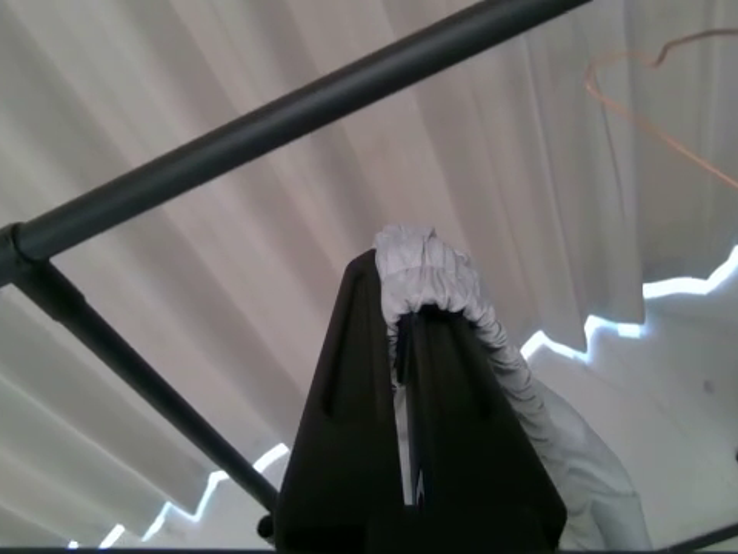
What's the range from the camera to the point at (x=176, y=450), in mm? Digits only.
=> 1382
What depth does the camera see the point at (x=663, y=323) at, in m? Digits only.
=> 1.361
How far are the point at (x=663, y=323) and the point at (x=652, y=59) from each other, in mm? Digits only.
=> 705
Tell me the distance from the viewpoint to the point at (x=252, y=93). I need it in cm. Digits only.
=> 85.4
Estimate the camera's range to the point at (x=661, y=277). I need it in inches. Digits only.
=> 54.4
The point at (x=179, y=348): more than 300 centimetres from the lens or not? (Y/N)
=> N
